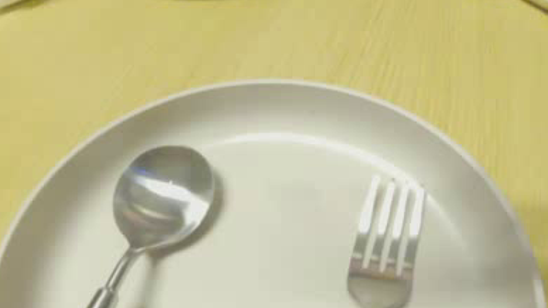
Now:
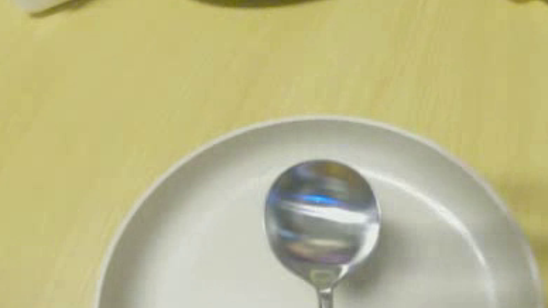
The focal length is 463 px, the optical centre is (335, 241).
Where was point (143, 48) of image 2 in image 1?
[93, 39]
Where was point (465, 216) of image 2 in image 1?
[442, 192]
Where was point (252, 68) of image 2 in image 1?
[203, 54]
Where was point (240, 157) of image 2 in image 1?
[179, 132]
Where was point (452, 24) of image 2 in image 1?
[417, 13]
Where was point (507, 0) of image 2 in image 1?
out of view
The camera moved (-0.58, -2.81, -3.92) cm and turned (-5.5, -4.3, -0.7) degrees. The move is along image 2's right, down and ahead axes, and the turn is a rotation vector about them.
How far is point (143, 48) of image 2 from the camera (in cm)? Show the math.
In image 1: (93, 39)
Lens distortion: too large to triangulate
Depth: about 32.2 cm
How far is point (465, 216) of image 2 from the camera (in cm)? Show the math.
In image 1: (442, 192)
Lens distortion: too large to triangulate
Depth: about 24.0 cm
